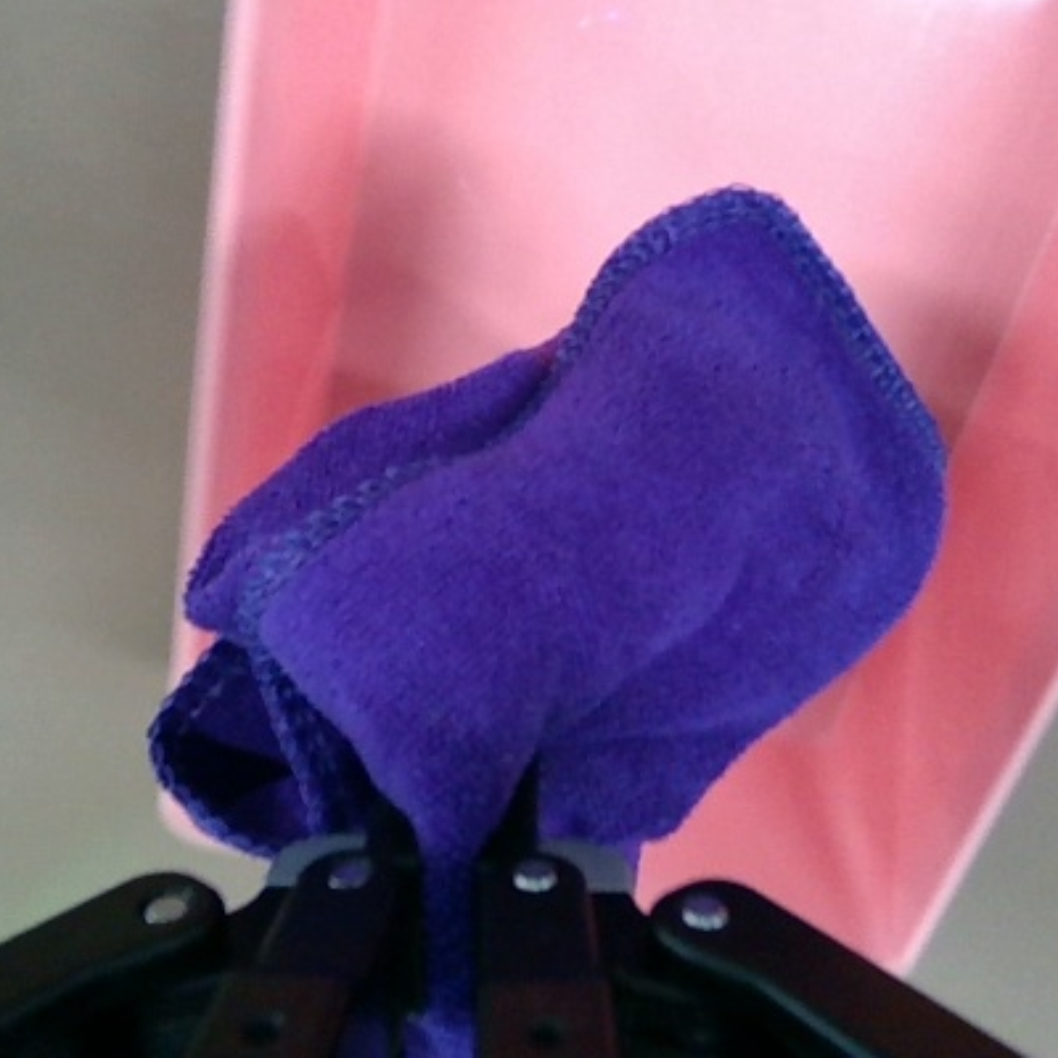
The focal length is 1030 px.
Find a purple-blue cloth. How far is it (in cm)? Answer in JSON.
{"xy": [596, 556], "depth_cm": 15.4}
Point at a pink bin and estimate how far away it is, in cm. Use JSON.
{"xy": [1043, 40], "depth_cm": 29.9}
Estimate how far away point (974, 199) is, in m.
0.320
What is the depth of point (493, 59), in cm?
31.1
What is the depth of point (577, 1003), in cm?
8.9
